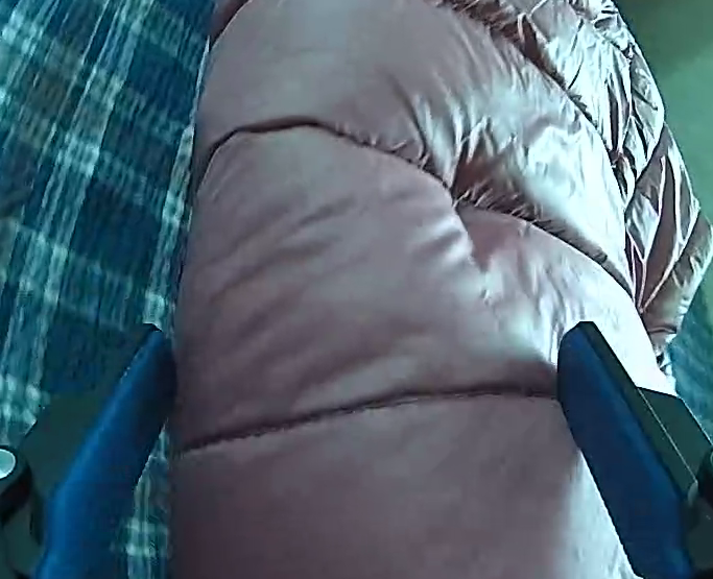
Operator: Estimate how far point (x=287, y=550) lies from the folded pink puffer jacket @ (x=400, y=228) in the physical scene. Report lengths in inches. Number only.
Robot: 2.4
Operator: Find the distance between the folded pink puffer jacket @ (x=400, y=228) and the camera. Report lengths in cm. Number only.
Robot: 11.6
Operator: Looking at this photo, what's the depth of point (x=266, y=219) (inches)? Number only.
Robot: 4.7
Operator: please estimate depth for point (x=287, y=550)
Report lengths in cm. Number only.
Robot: 10.0
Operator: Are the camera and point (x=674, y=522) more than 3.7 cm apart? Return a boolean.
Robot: True
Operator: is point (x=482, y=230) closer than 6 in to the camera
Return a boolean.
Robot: True
